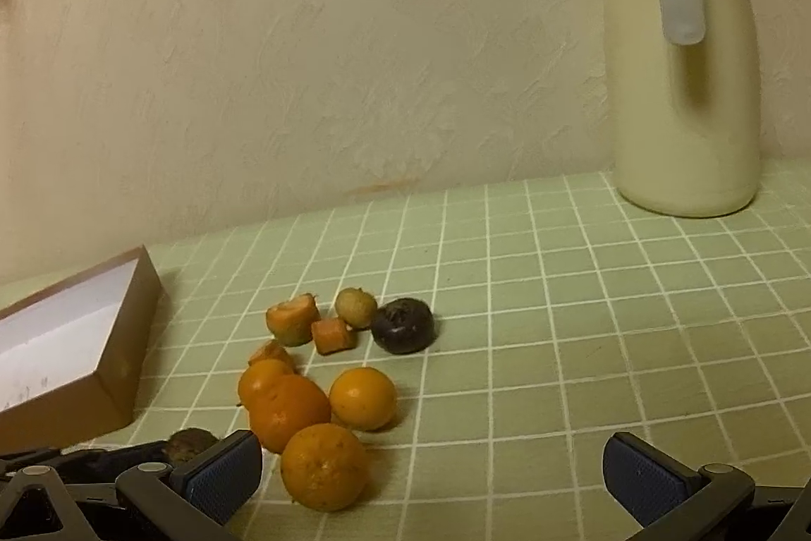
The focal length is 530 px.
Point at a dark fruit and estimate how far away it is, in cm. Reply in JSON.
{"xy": [404, 322], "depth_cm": 31.2}
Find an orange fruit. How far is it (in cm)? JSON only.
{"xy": [326, 469], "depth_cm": 21.5}
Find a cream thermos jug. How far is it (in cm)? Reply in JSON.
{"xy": [682, 4], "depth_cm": 26.1}
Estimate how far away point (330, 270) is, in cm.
42.5
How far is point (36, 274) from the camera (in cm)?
63.6
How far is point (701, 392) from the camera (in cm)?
24.5
